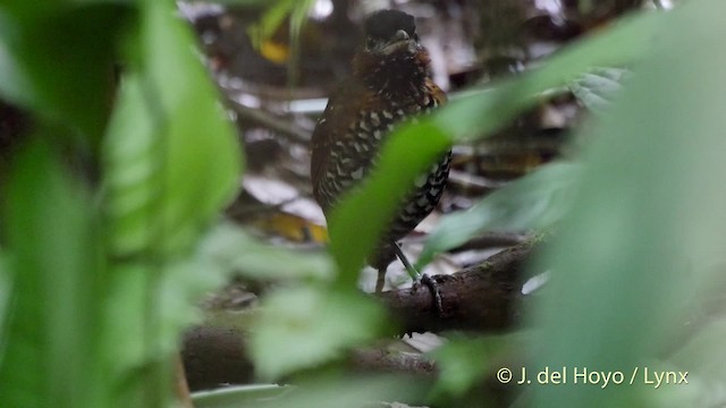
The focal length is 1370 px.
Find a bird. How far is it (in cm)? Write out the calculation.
Pixel: (372, 121)
Edge pixels: (377, 291), (383, 10)
Size in the image = √((383 - 377)² + (291 - 10)²) = 281 px
Actual size ≈ 15.3 cm
Distance = focal length × actual size / size in the image = 1370 × 15.3 / 281 = 74.6 cm
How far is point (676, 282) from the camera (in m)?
0.40
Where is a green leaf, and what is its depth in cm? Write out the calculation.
Pixel: (458, 127)
Edge pixels: (331, 231), (658, 14)
Size in the image = √((658 - 331)² + (231 - 14)²) = 392 px
Actual size ≈ 13.4 cm
Distance = focal length × actual size / size in the image = 1370 × 13.4 / 392 = 46.8 cm
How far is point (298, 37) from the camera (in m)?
0.74
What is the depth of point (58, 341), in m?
0.51
